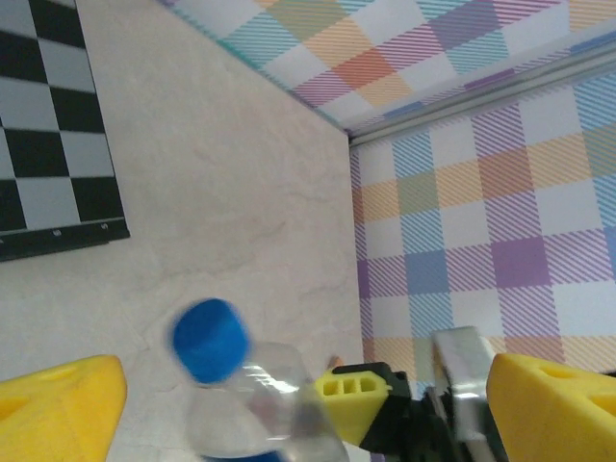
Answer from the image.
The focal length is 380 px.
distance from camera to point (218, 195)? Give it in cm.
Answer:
51 cm
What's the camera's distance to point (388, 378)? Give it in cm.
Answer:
24 cm
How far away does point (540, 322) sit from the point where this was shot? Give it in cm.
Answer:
66 cm
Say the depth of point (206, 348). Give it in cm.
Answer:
14 cm
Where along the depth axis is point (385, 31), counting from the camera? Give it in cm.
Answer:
59 cm
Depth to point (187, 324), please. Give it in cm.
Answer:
15 cm
